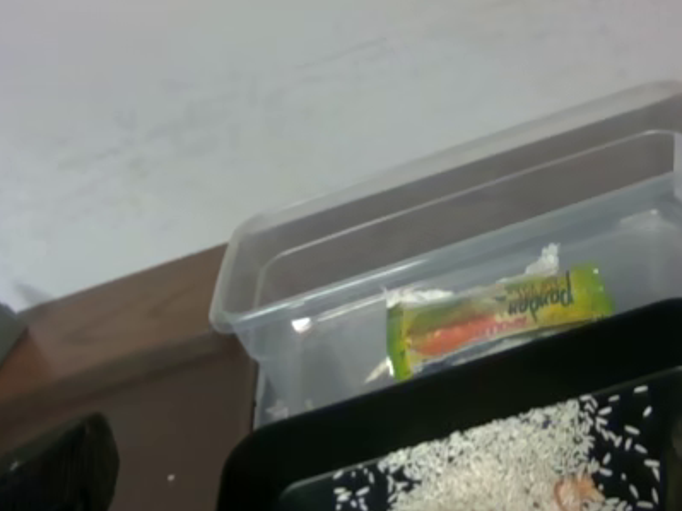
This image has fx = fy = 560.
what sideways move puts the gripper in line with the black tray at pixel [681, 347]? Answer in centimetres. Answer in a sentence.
Measured left/right from the fingertips, the black tray sits 16 centimeters to the right.
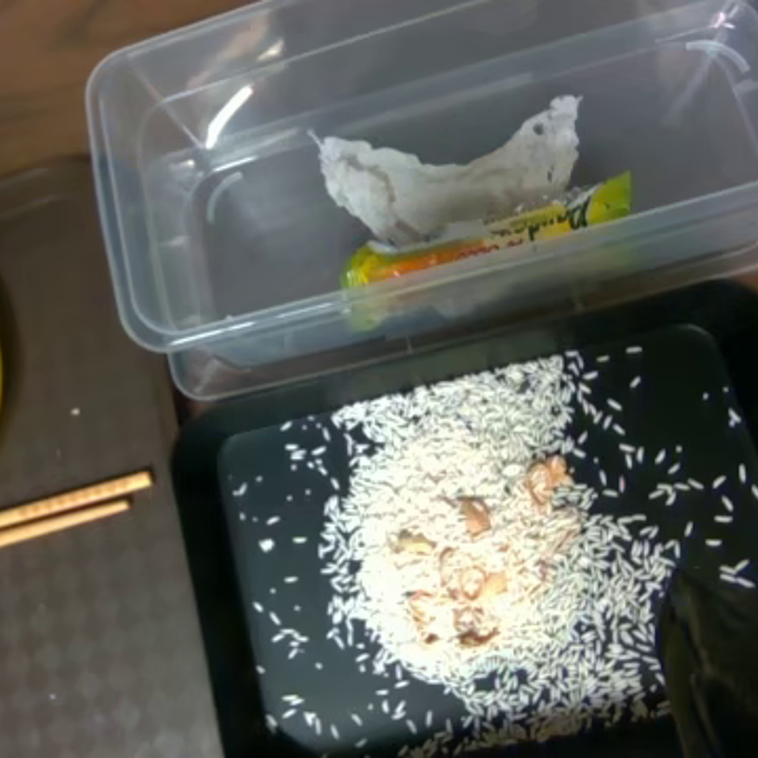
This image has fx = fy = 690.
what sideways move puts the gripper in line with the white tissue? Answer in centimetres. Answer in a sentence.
Measured left/right from the fingertips, the white tissue sits 4 centimeters to the right.
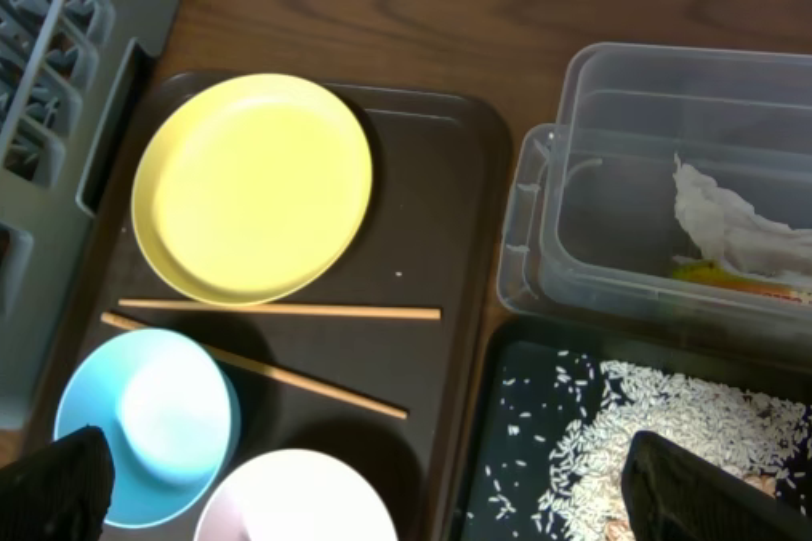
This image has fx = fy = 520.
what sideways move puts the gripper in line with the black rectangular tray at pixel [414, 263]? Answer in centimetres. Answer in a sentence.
Measured left/right from the fingertips, the black rectangular tray at pixel [414, 263] sits 4 centimeters to the right.
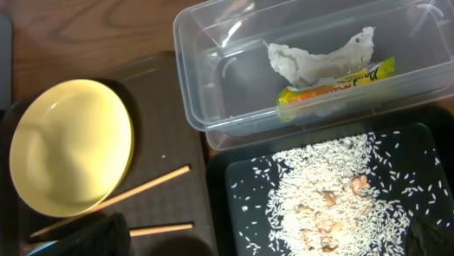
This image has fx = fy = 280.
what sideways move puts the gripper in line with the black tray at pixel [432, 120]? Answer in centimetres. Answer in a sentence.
Measured left/right from the fingertips, the black tray at pixel [432, 120] sits 18 centimeters to the right.
